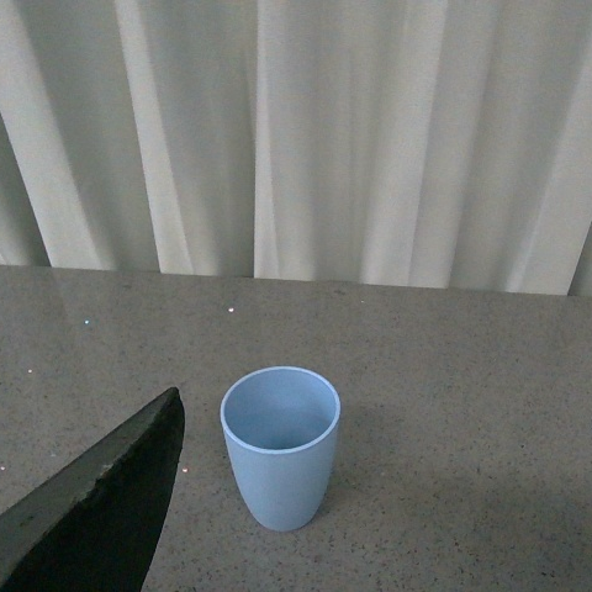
Question: Left/right offset of the blue cup with respect to the end effector? Tell me briefly.
Answer: It's 5.4 cm to the left.

Question: How much should the hand move up or down, in its own frame, to line up with the blue cup? Tell me briefly.
Answer: I'd say 19.7 cm down.

Question: Forward gap along the approach axis between gripper tips and the blue cup? Tell me briefly.
Answer: Looks like 21.3 cm.

